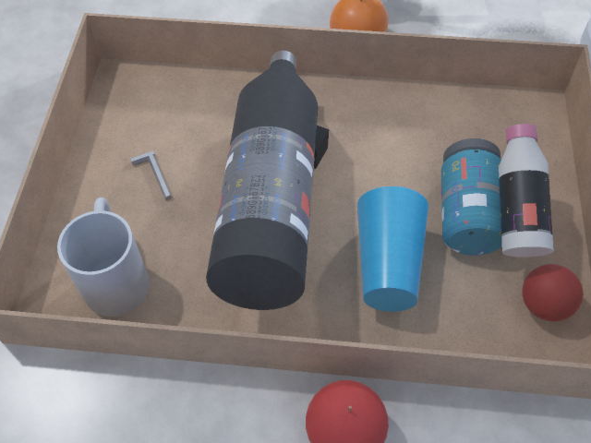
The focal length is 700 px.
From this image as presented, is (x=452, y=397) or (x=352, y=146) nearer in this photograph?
(x=452, y=397)

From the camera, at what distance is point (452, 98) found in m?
0.869

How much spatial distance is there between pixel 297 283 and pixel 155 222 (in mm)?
229

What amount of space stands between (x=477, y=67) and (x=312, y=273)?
0.341 metres

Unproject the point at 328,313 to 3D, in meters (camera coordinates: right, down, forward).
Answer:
(0.034, 0.094, 0.713)

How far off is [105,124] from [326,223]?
301 millimetres

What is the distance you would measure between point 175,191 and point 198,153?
0.058m

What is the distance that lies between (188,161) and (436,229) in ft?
0.967

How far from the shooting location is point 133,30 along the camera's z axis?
2.816 ft

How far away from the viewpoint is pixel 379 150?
0.825 metres

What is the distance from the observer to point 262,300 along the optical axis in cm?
63.9

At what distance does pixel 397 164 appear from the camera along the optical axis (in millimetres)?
814

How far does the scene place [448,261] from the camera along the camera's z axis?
74.6 centimetres

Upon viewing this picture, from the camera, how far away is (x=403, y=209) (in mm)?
696

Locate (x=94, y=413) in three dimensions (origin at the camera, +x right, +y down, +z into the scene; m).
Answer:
(-0.191, 0.183, 0.660)

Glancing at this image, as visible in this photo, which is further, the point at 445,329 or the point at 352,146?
the point at 352,146

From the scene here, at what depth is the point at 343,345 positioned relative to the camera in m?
0.618

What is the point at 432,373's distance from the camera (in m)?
0.653

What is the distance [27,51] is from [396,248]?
570mm

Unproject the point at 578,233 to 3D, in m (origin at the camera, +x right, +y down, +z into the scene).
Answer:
(0.309, 0.013, 0.765)
